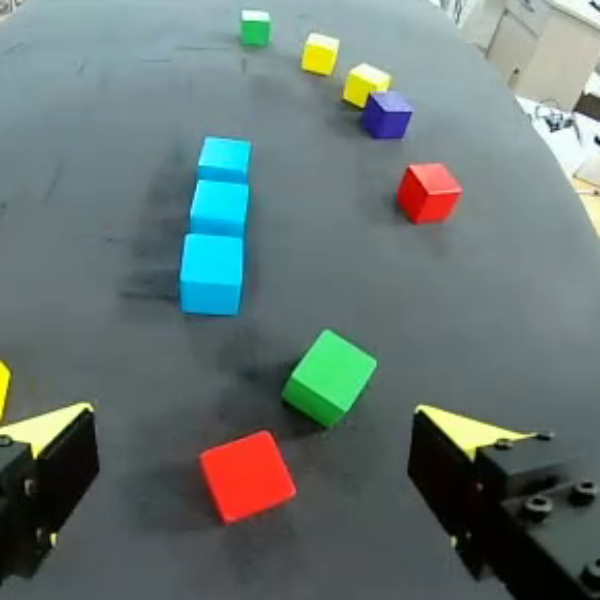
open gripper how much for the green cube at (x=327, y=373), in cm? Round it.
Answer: Around 3cm across.
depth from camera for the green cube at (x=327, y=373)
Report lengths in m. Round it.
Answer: I'd estimate 0.19m.
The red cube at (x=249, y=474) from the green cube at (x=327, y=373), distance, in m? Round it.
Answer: Roughly 0.06m.
